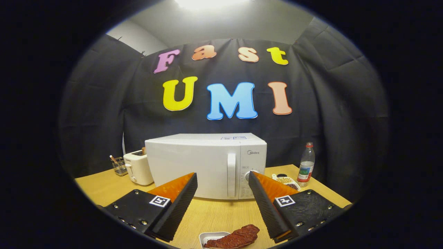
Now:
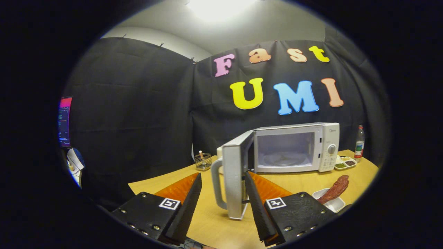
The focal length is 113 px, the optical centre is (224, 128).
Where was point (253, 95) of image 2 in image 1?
[183, 95]
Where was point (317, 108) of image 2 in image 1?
[255, 115]
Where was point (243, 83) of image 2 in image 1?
[177, 81]
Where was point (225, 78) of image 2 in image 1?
[162, 75]
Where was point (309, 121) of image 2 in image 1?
[241, 131]
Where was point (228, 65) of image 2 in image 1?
[169, 61]
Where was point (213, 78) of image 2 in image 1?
[151, 75]
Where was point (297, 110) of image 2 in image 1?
[229, 115]
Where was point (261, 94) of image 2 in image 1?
[192, 94]
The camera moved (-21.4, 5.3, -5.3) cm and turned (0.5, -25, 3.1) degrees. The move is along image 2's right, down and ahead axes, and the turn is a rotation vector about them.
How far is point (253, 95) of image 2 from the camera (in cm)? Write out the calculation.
Same point in image 1: (183, 95)
Lens distortion: too large to triangulate
Estimated depth ≈ 90.6 cm
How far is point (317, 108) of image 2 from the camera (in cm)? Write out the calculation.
Same point in image 1: (255, 115)
Lens distortion: too large to triangulate
Estimated depth ≈ 63.8 cm
